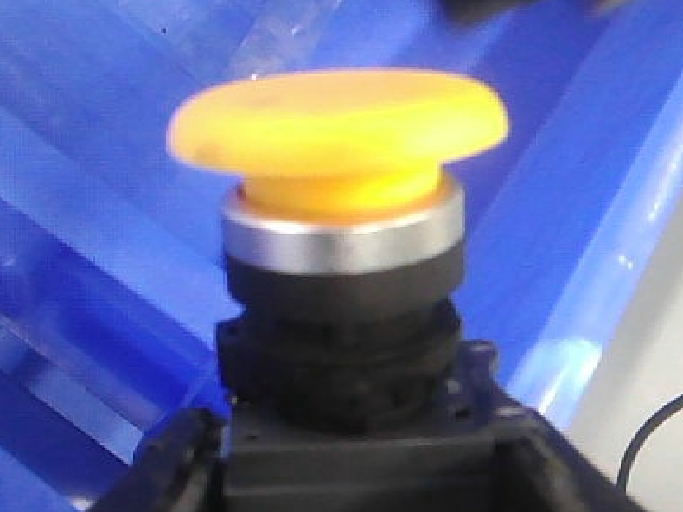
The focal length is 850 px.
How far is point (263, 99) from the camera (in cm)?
9.8
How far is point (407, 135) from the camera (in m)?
0.090
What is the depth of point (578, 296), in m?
0.203
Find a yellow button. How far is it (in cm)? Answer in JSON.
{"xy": [343, 146], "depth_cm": 8.9}
